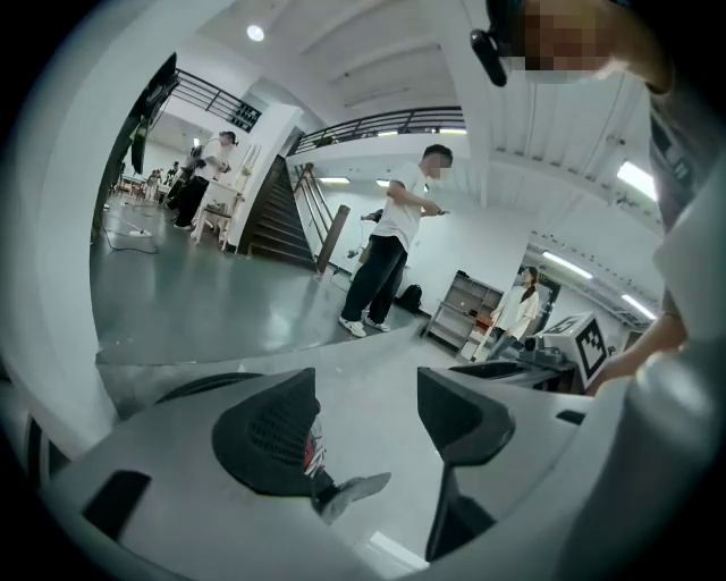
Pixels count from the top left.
greater camera distance (the point at (503, 177), the point at (401, 145)) ... the point at (401, 145)
closer one (the point at (272, 200), the point at (402, 373)) ... the point at (402, 373)
closer to viewer the point at (470, 344) vs the point at (289, 351) ... the point at (289, 351)
